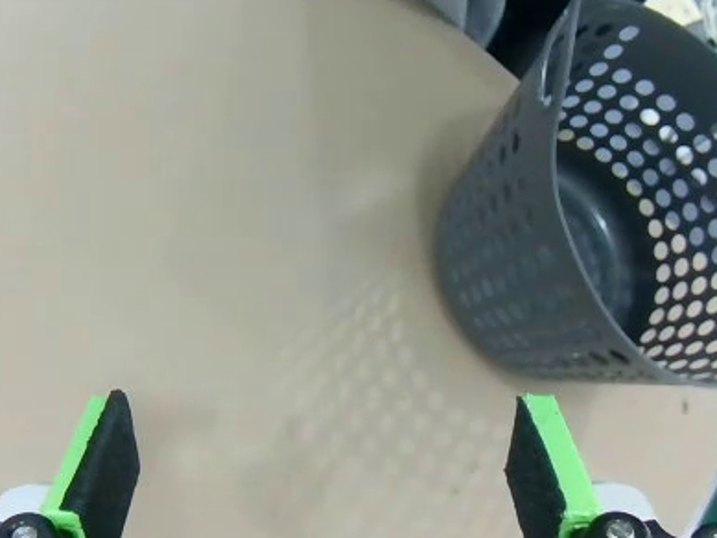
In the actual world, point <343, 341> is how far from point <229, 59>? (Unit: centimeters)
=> Straight line: 24.0 cm.
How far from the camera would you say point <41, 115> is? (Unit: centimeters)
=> Looks like 44.6 cm.
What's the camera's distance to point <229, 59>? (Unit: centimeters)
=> 50.8 cm.
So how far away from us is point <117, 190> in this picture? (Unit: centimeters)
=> Looks like 45.2 cm.
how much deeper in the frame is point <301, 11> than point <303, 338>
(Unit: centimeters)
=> Around 7.5 cm deeper.
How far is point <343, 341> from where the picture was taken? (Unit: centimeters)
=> 47.6 cm from the camera.
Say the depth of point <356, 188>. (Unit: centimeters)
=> Somewhere near 51.2 cm.
